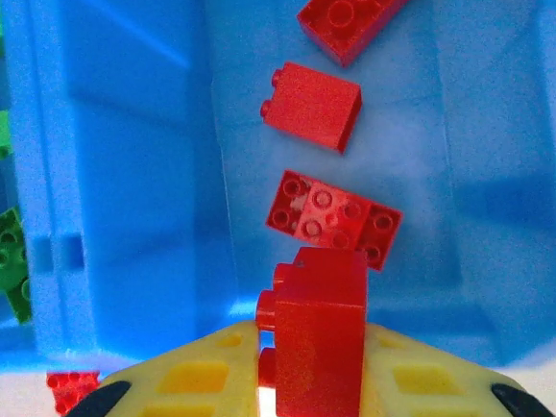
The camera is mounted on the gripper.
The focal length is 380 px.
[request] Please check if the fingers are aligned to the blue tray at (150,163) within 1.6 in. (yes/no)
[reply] no
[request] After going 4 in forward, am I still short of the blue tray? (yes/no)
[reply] no
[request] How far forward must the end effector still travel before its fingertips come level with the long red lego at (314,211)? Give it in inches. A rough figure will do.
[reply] 4 in
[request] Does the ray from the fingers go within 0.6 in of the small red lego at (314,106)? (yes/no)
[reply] no
